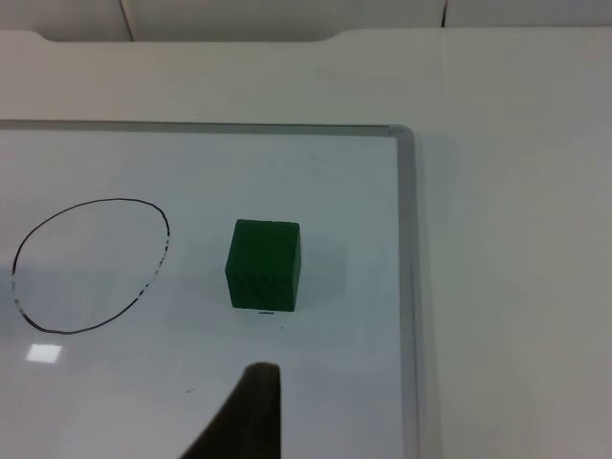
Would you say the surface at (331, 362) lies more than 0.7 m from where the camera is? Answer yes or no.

no

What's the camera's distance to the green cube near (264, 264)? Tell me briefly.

About 0.412 m from the camera.

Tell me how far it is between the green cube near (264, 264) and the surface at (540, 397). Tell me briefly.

That's roughly 0.207 m.

